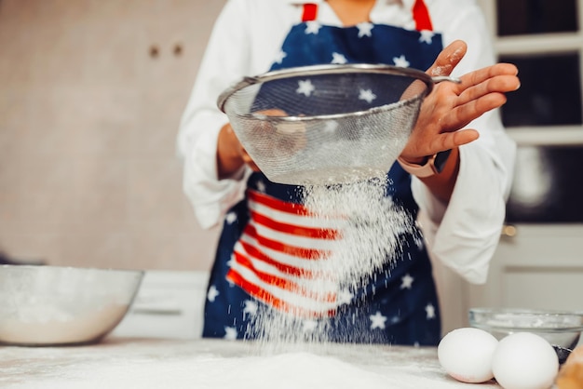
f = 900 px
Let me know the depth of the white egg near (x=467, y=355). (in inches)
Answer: Approx. 32.9 inches
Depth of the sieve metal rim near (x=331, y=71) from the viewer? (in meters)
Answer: Approx. 0.865 meters
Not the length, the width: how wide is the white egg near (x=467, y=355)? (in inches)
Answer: Approx. 2.0 inches
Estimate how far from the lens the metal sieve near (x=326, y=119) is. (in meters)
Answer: Approx. 0.893 meters
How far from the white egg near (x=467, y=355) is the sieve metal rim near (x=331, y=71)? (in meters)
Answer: Approx. 0.297 meters
